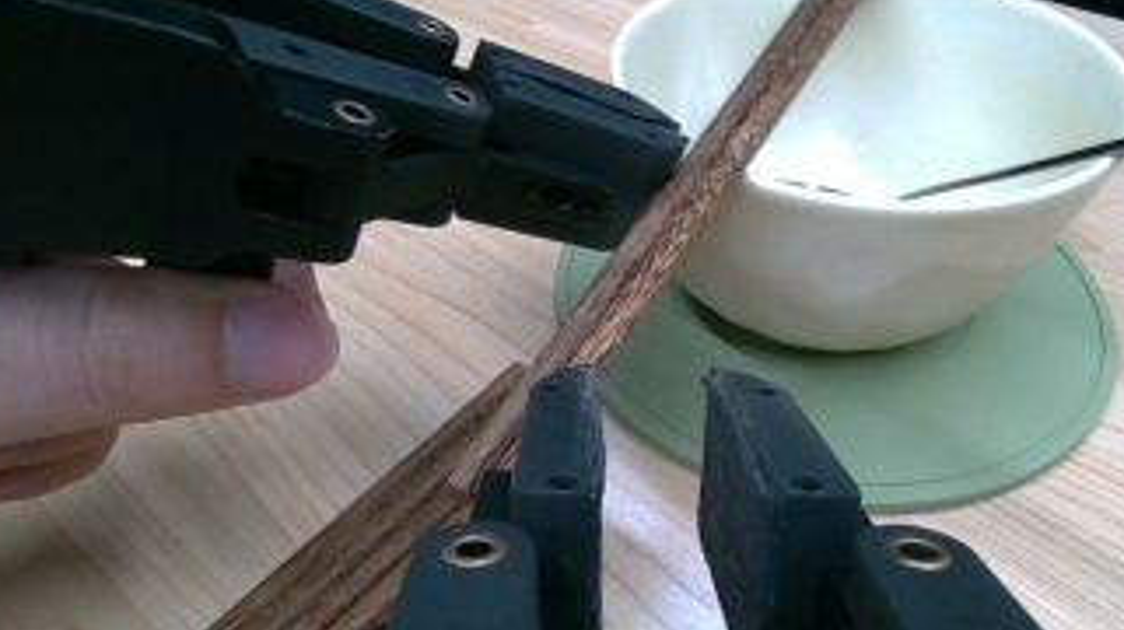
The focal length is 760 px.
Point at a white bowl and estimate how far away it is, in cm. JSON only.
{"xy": [964, 85], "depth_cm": 21.6}
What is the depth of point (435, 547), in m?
0.071
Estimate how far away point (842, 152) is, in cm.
24.3
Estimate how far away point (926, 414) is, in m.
0.194
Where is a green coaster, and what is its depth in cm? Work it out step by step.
Pixel: (950, 414)
Edge pixels: (615, 415), (1113, 365)
Span in the image = √((1113 − 615)² + (415 − 365)²) = 501 px
Real span ≈ 13.5 cm
Distance from the camera = focal length × real span / span in the image = 760 × 13.5 / 501 = 20.5 cm
